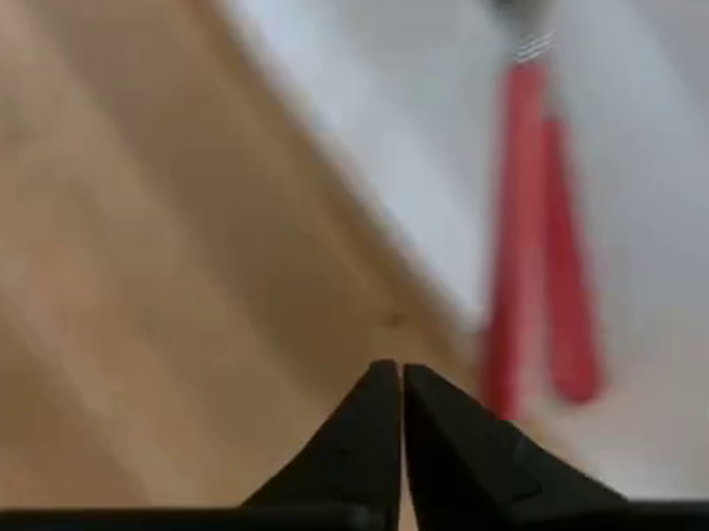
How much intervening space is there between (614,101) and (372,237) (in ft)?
0.336

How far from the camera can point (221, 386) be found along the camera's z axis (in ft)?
0.641

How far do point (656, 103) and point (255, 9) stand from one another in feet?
0.485

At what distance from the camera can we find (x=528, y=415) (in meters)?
0.206

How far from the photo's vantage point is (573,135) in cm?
21.2

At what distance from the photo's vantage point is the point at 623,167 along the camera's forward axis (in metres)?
0.214

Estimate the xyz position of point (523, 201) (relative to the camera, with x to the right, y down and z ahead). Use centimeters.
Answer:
(6.0, -2.2, 20.8)

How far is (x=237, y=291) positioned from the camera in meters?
0.198

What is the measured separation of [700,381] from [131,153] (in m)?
0.219

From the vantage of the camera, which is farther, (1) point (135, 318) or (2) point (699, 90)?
(2) point (699, 90)

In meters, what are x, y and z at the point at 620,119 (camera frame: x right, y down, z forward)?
(0.097, -0.053, 0.214)

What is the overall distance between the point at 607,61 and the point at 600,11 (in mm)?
18

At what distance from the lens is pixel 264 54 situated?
0.660 ft

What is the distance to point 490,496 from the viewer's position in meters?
0.060

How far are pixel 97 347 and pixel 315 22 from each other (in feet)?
0.434

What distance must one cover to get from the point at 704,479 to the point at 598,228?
0.335ft

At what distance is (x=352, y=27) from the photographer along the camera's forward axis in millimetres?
205

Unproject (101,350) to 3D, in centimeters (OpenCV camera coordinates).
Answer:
(-8.4, 2.8, 19.1)

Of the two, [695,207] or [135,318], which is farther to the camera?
[695,207]

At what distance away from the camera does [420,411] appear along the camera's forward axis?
0.085m
